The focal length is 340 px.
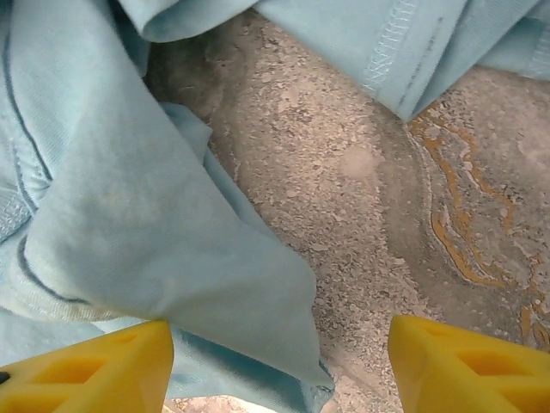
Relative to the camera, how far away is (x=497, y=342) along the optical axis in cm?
7.3

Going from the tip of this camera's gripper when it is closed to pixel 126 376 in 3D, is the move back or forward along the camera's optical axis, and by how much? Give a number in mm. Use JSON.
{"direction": "back", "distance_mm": 24}

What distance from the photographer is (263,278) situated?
0.332ft

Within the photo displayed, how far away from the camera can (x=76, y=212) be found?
3.17 inches

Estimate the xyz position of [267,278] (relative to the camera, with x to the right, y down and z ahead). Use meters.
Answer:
(-0.003, 0.022, 0.102)

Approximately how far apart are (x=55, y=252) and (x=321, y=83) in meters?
0.101

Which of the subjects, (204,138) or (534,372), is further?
(204,138)

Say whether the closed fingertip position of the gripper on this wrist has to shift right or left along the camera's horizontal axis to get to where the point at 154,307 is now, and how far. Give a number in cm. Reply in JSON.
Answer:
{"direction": "left", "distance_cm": 3.2}

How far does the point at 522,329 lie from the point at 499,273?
2.1cm

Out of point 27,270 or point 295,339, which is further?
point 295,339

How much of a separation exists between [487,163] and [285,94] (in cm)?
7.7

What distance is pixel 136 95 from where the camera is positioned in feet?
0.294

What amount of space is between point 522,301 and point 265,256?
0.091 metres

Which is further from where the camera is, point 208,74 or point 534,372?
point 208,74

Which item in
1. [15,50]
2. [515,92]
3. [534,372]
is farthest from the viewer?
[515,92]

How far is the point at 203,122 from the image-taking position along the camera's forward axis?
0.402 ft

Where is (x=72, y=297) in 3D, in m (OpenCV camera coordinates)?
(-0.049, 0.022, 0.080)

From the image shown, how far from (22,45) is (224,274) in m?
0.086

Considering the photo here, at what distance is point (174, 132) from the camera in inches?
3.75

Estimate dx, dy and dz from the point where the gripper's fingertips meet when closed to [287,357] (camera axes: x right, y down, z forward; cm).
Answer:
(0.2, 1.1, 0.9)

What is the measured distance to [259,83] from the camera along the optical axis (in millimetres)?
129

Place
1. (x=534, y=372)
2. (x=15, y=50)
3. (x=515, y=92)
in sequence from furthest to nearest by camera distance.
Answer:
1. (x=515, y=92)
2. (x=15, y=50)
3. (x=534, y=372)

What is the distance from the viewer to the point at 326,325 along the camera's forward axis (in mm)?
126

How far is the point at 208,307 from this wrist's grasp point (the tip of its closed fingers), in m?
0.021

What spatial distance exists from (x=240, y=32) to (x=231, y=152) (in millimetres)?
47

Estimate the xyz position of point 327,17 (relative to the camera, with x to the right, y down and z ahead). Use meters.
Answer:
(0.017, -0.062, 0.109)

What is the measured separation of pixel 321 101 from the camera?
0.412ft
